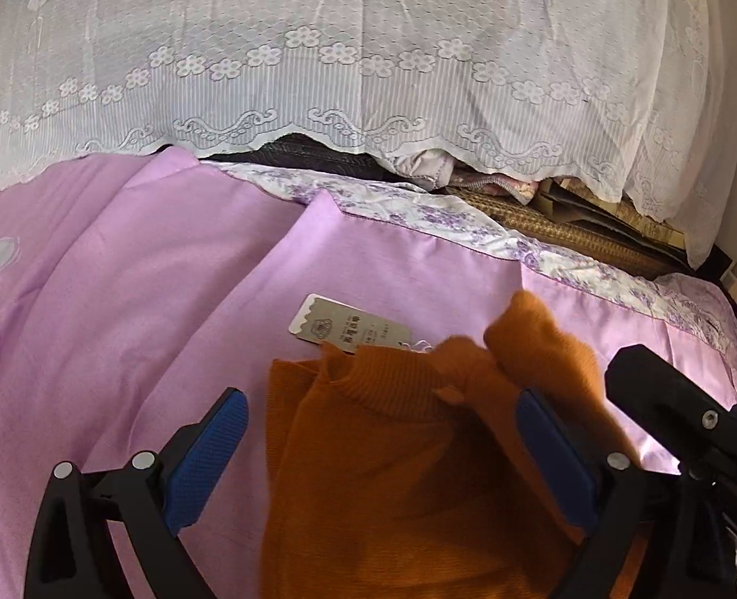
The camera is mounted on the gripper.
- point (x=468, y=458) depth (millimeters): 163
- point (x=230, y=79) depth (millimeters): 384
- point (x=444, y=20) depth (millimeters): 332
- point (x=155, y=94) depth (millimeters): 374
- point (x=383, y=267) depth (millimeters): 319
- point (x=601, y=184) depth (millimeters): 412
